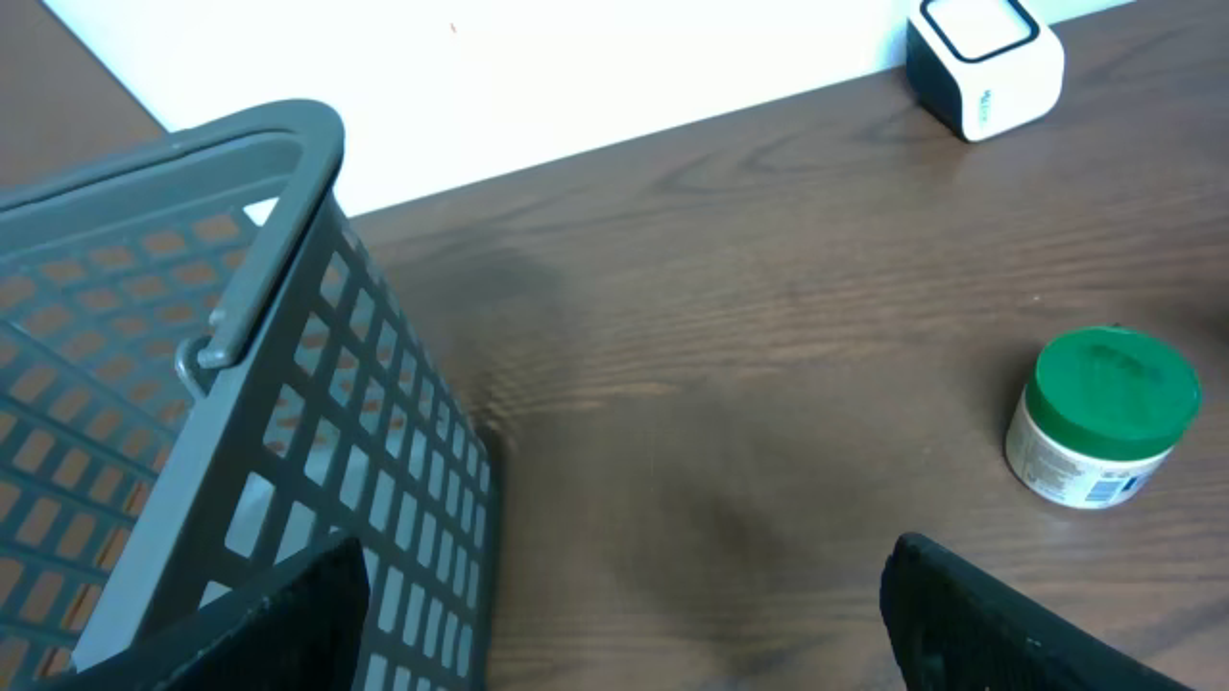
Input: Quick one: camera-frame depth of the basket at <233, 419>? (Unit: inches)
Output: 7.1
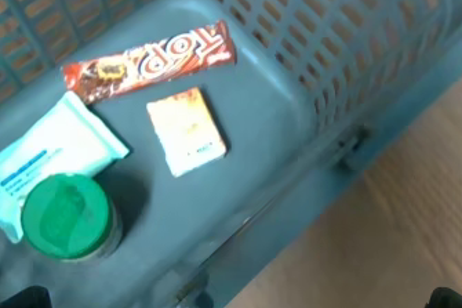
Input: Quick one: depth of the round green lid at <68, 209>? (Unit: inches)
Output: 13.5
